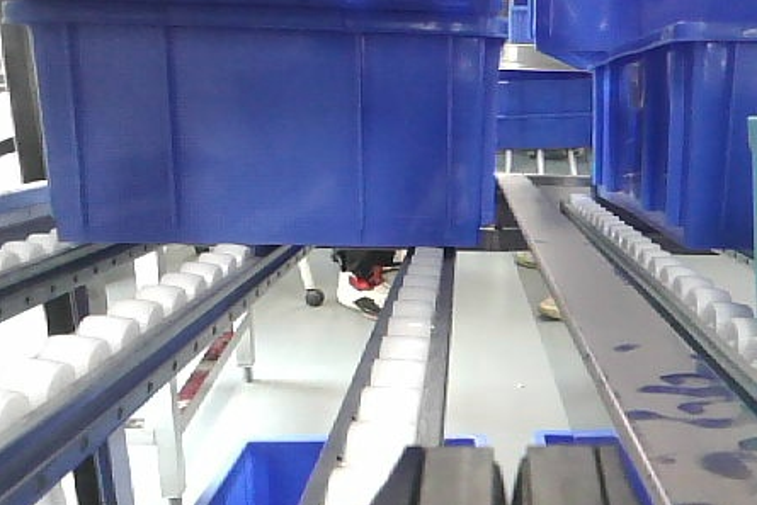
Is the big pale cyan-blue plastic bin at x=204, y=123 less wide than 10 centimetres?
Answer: Nope.
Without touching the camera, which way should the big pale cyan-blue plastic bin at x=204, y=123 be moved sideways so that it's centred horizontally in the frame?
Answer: Right.
